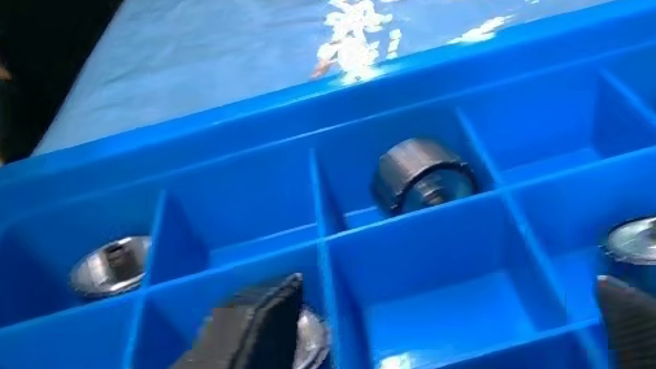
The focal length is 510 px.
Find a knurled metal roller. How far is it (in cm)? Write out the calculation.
Location: (418, 174)
Edge pixels: (371, 185), (464, 161)
Size in pixels = √((464 - 371)² + (185 - 161)²) = 96 px
Real size ≈ 3.4 cm
Distance from the camera = focal length · real size / size in pixels = 510 · 3.4 / 96 = 18.1 cm
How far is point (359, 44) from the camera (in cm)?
33.5
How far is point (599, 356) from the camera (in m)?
0.114
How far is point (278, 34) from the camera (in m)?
0.372
